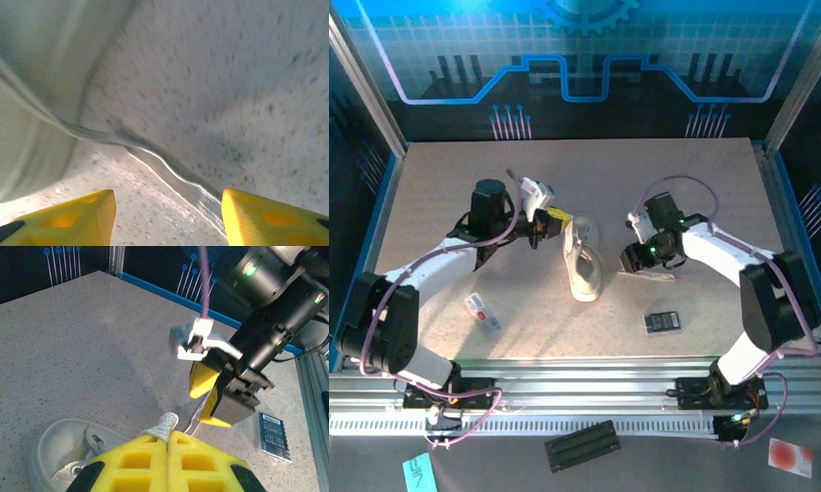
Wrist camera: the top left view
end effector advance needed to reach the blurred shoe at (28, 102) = 3 centimeters
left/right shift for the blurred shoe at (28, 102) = left by 7 centimeters
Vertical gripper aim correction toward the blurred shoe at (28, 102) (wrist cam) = up
